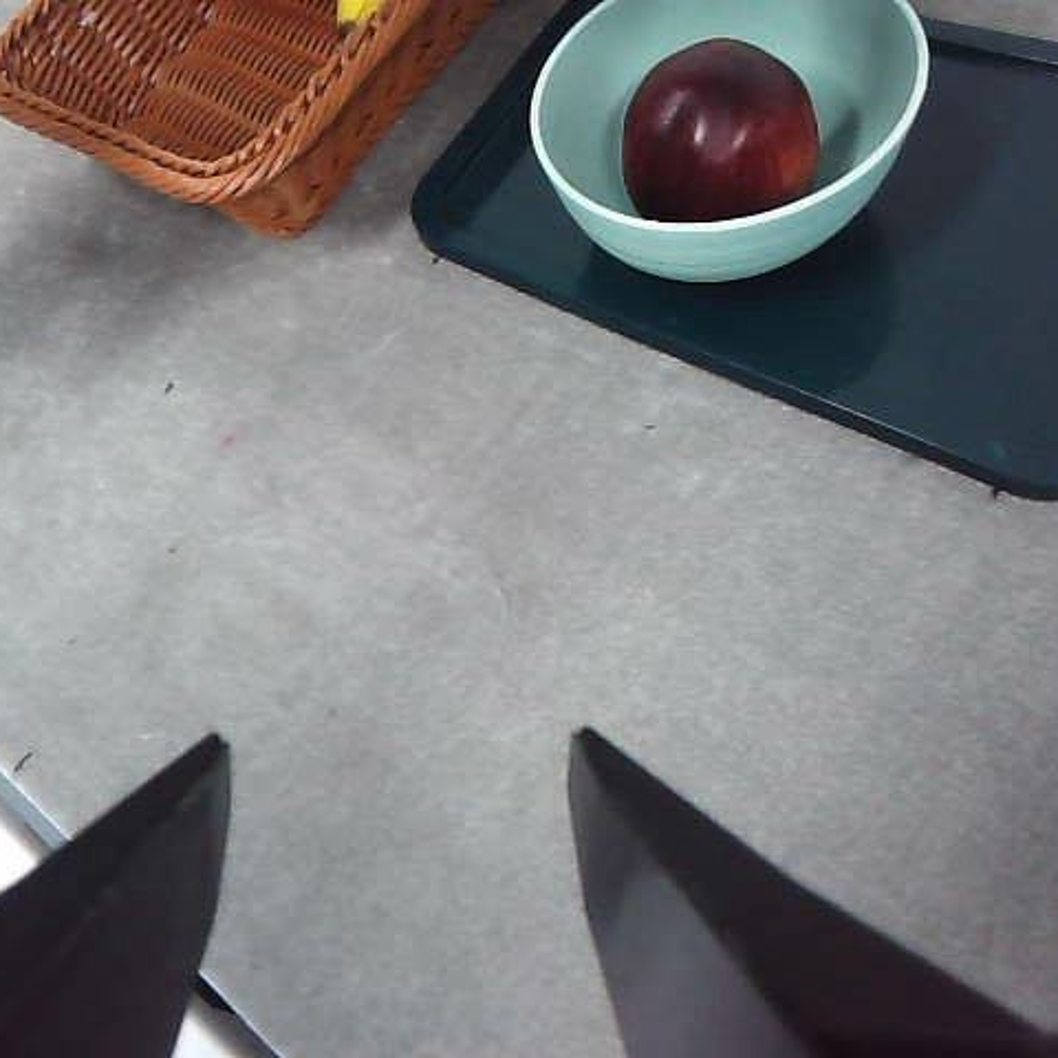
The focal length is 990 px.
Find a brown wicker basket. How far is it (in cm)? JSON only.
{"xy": [236, 104], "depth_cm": 46.7}
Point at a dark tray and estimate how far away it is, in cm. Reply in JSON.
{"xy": [929, 331], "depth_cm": 31.7}
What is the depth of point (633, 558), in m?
0.318
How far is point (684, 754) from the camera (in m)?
0.287
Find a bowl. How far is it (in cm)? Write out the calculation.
Location: (858, 54)
Edges: (534, 141), (902, 141)
Size in the image = 902 - 534 = 368 px
Physical size ~ 10.9 cm
Distance from the camera = focal length * physical size / size in the image = 990 * 10.9 / 368 = 29.3 cm
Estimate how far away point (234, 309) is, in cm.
42.3
